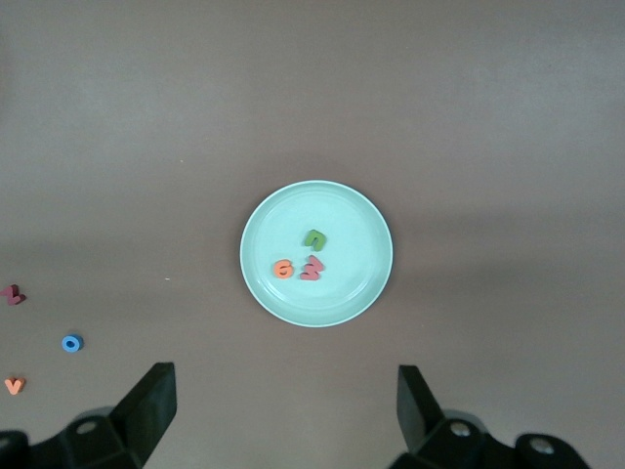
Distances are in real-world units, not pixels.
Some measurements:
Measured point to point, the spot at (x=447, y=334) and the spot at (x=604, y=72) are 392 mm apart.
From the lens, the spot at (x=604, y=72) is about 466 mm away.
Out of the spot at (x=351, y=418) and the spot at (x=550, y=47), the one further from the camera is the spot at (x=351, y=418).
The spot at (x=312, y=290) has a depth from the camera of 523 mm.
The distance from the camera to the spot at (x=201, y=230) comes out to 507 mm.
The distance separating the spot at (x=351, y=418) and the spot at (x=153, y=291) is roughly 348 mm.
